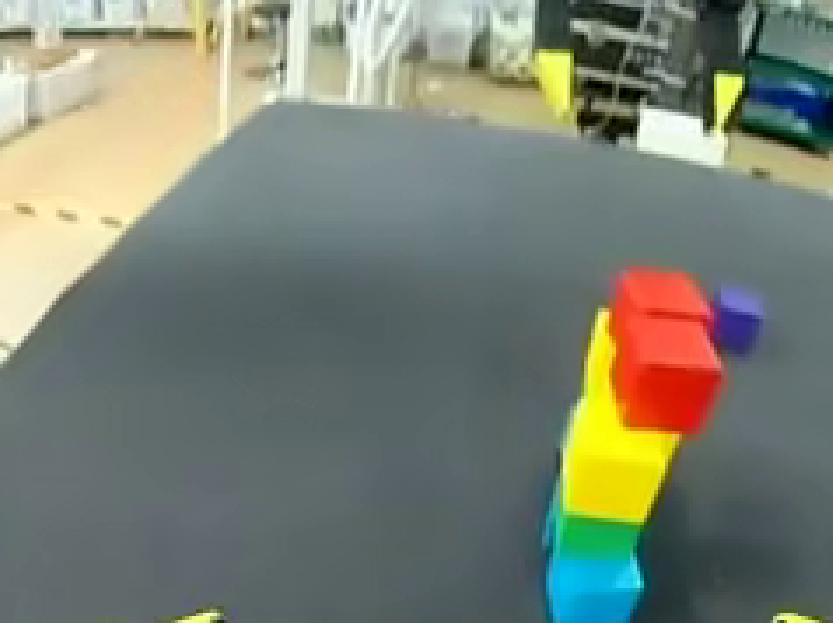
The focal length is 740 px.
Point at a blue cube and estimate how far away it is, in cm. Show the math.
Position in the image: (593, 593)
Edge pixels: (547, 596), (638, 596)
Span in pixels = 638 − 547 = 91 px
Actual span ≈ 3.5 cm
Distance from the camera = focal length × actual span ÷ span in pixels = 740 × 3.5 ÷ 91 = 28.5 cm
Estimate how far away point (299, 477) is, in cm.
33.0
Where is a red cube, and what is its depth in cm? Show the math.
Position in the image: (663, 355)
Edge pixels: (668, 316), (668, 428)
Span in pixels = 428 − 316 = 112 px
Actual span ≈ 4.0 cm
Distance from the camera = focal length × actual span ÷ span in pixels = 740 × 4.0 ÷ 112 = 26.4 cm
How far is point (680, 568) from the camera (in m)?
0.32
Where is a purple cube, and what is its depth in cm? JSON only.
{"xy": [740, 313], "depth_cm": 47.0}
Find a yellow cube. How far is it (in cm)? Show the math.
Position in the image: (617, 463)
Edge pixels: (567, 442), (662, 478)
Span in pixels = √((662 − 567)² + (478 − 442)²) = 102 px
Actual span ≈ 3.6 cm
Distance from the camera = focal length × actual span ÷ span in pixels = 740 × 3.6 ÷ 102 = 26.1 cm
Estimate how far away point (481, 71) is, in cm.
384.1
